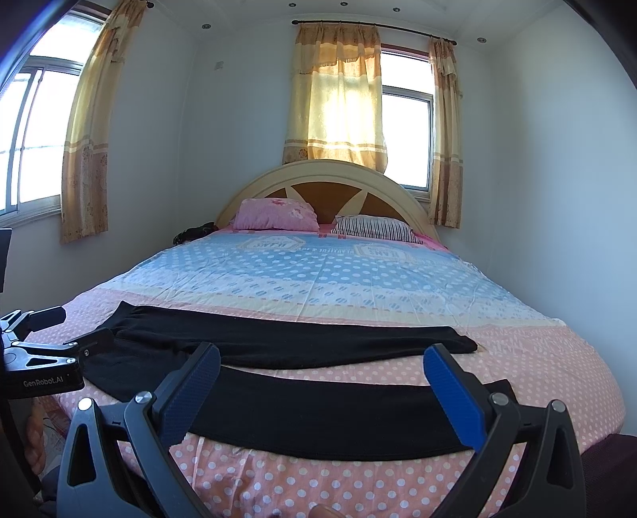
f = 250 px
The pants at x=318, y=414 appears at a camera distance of 0.9 ft.
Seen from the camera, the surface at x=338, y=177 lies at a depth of 6.2 ft.
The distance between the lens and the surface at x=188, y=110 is 5.8 ft.
